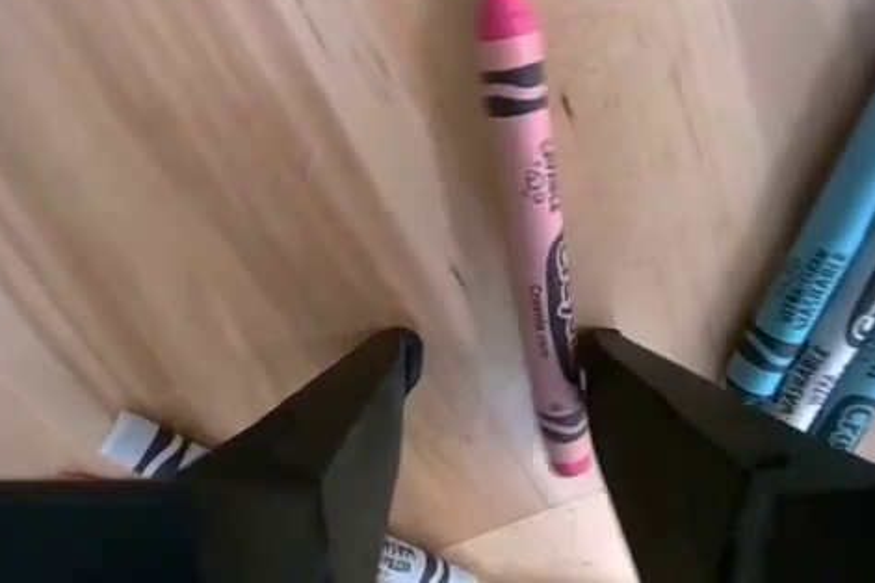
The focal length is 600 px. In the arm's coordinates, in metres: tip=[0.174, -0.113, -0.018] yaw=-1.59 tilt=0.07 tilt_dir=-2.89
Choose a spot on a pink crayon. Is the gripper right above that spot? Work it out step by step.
Pink crayon: pixel (532, 229)
Going straight down, the gripper lands at: (499, 349)
Offset right in the picture ≈ 0.003 m
Offset up in the picture ≈ 0.026 m
Picture right, in the arm's axes = (cos(yaw), sin(yaw)) = (cos(-1.59), sin(-1.59)) = (-0.019, -1.000)
Picture up, in the arm's axes = (-sin(yaw), cos(yaw)) = (1.000, -0.019)
Move = offset right × picture right + offset up × picture up = 0.003 × (-0.019, -1.000) + 0.026 × (1.000, -0.019) = (0.026, -0.003) m
Target = tip + move = (0.174, -0.113) + (0.026, -0.003) = (0.200, -0.116) m
Length of the move = √(0.026² + (-0.003)²) = 0.026 m
Lined up (within 0.02 m)? 0.026 ≥ 0.02, so no
